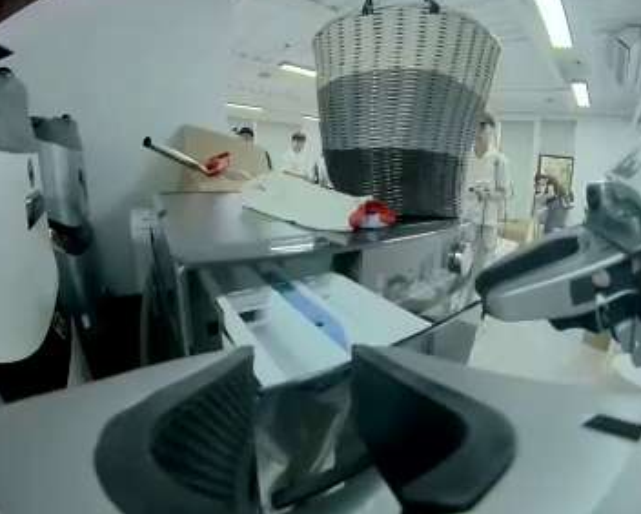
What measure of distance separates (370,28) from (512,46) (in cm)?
346.5

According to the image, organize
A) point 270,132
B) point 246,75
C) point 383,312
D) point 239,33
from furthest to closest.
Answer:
point 270,132, point 246,75, point 239,33, point 383,312

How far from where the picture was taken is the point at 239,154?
154.7 centimetres

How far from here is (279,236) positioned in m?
0.346

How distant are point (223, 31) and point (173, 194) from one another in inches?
56.98

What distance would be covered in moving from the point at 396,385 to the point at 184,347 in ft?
0.748

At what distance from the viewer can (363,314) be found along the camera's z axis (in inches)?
11.50

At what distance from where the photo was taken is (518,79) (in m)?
3.079

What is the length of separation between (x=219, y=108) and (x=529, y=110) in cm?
549.5

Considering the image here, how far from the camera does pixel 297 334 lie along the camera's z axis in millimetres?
259

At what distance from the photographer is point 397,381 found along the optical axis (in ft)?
0.294

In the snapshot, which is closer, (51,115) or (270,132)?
(51,115)

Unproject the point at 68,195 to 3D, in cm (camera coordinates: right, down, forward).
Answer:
(-92.2, -18.7, 75.3)

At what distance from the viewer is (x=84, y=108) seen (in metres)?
0.980

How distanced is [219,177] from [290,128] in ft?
15.575

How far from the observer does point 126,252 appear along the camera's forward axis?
1.412 m

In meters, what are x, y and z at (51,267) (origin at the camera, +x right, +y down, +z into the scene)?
(-0.572, 0.047, 0.441)

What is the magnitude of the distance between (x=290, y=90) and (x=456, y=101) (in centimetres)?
489.6

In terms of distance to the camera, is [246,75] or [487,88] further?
[246,75]

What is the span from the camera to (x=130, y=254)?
1.431 meters

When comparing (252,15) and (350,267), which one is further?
(252,15)

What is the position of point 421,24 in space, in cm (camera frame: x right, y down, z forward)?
(19.6, -41.4, 37.7)

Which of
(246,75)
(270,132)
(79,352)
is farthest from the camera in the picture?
(270,132)
